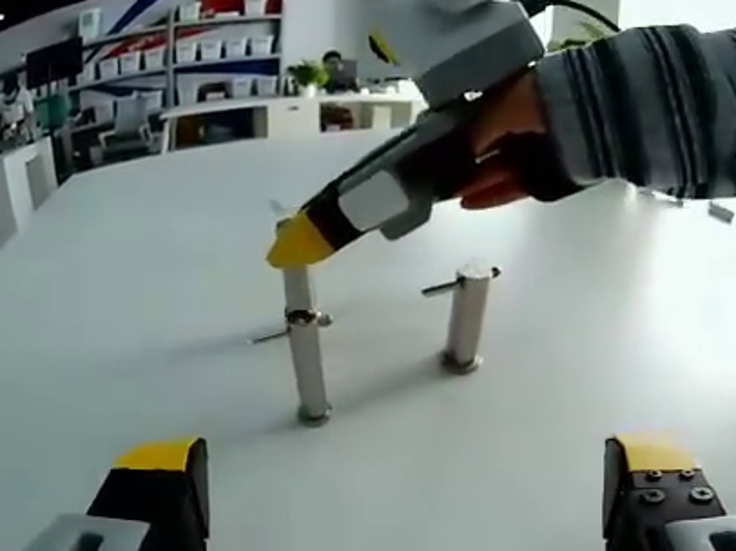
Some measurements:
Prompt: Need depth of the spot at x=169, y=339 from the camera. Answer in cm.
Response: approx. 24.3 cm

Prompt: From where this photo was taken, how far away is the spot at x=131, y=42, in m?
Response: approx. 3.650 m

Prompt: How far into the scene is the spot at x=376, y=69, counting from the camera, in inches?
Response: approx. 196.6 in

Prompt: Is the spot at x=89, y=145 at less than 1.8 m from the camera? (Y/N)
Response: N

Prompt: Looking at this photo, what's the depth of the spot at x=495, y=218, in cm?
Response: approx. 45.3 cm

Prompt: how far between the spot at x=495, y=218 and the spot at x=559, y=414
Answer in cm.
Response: approx. 30.8 cm

